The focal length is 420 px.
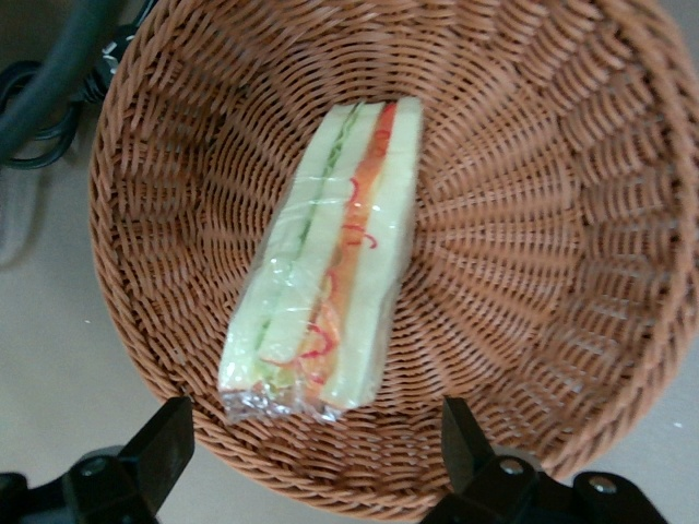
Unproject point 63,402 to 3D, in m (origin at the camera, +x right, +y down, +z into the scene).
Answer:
(-0.224, 0.104, 0.326)

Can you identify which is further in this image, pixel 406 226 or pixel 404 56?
pixel 404 56

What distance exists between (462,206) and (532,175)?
0.123 ft

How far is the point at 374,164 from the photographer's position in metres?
0.181

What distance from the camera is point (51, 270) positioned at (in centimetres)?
30.4

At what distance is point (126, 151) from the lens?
0.720 ft

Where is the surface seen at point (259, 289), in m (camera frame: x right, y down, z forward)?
(-0.033, 0.008, 0.149)

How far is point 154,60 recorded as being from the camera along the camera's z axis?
205mm

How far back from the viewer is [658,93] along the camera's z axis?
6.52 inches

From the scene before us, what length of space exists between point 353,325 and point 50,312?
281 millimetres

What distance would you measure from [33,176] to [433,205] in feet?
0.901

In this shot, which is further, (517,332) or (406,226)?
(517,332)

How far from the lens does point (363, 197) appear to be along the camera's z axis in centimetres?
17.1

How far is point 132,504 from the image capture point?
0.282 feet

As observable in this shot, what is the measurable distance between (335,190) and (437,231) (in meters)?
0.076

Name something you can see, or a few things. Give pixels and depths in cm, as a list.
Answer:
- sandwich (328, 262): 15.4 cm
- basket (545, 273): 22.2 cm

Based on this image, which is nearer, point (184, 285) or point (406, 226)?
point (406, 226)

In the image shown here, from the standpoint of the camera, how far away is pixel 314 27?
0.726ft
